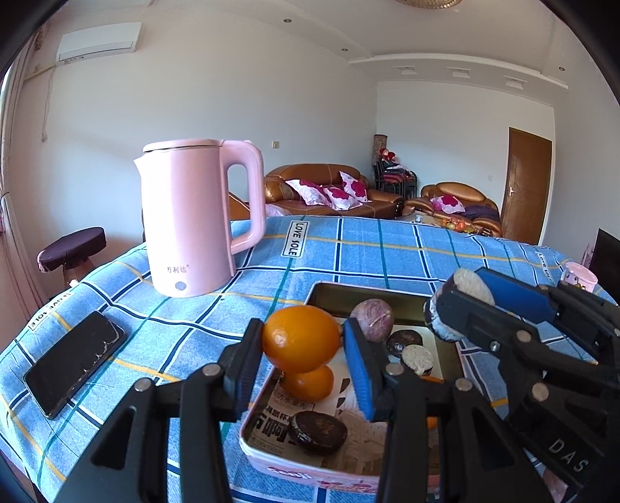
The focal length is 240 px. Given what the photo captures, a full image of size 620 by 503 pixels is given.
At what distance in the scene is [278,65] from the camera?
211.9 cm

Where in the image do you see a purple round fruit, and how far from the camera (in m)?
(371,319), 0.211 m

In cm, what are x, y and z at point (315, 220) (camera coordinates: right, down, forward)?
(2.3, -8.7, 46.0)

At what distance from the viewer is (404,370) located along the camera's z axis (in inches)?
2.94

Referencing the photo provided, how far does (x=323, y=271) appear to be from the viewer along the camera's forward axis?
0.37 metres

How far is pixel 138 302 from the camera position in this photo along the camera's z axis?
27.3 centimetres

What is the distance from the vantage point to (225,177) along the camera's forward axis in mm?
302

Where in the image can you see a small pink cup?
[580, 276]

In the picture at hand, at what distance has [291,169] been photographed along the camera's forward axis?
8.507 ft

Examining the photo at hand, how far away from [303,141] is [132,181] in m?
2.13

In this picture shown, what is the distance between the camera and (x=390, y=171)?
3.58 meters

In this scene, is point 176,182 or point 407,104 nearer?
point 176,182

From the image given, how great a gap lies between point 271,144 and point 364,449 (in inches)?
112.22

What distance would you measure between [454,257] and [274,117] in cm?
271.7

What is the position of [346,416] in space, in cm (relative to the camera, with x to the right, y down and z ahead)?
(3.4, 12.1, 15.8)

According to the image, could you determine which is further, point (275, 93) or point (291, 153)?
point (291, 153)

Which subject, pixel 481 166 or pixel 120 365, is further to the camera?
pixel 481 166

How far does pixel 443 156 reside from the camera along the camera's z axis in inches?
130.37

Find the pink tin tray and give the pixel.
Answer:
(305, 469)

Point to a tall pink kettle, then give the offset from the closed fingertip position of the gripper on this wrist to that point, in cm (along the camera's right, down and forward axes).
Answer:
[197, 216], offset (-13.7, -9.8, 15.2)

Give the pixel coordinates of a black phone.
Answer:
(73, 367)

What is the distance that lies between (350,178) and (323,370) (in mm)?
3193
